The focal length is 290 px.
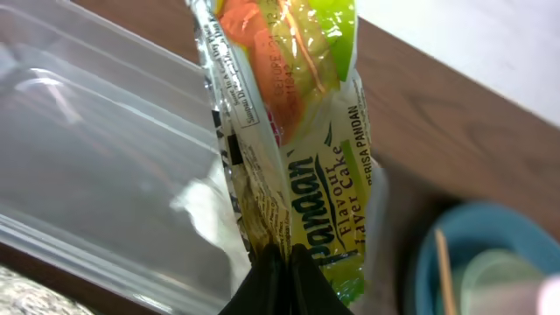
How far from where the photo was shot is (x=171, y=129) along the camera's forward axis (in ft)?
0.88

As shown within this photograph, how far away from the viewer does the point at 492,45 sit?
39.0 centimetres

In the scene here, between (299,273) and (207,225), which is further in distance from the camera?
(207,225)

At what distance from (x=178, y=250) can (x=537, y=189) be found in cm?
45.7

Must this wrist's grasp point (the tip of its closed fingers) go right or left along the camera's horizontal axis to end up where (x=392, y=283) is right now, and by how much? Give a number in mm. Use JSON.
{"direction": "right", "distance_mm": 108}

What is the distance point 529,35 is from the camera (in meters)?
0.36

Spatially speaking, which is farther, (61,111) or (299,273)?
(61,111)

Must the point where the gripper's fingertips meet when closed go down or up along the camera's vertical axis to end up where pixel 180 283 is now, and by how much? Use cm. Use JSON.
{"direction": "down", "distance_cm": 6.5}

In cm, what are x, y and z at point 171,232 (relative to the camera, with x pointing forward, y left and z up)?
(23.6, 9.2, -6.2)

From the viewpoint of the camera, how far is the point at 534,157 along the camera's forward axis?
40.5 cm

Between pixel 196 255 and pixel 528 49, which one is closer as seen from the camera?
pixel 196 255

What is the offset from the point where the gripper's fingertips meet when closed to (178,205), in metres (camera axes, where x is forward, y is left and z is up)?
(0.150, 0.088, -0.007)

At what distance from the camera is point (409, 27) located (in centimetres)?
41.3

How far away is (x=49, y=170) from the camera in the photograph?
22.9 centimetres

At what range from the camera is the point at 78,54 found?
0.27 metres

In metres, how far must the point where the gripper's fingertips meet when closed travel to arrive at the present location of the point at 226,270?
0.16

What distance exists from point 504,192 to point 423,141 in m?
0.12

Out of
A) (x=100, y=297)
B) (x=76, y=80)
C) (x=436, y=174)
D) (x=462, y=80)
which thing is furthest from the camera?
(x=462, y=80)

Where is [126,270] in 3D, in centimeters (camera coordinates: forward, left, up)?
(21.7, 12.0, -8.7)

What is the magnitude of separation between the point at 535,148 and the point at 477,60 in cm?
15.4

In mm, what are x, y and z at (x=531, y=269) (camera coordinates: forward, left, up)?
(259, -229, -102)

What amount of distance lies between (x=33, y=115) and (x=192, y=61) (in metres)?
0.15

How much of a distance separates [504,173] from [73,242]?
19.15 inches

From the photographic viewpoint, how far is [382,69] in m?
0.39

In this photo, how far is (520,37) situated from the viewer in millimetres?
368

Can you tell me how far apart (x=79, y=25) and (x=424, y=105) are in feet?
1.37

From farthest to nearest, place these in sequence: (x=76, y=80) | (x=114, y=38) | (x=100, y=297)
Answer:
(x=114, y=38), (x=76, y=80), (x=100, y=297)
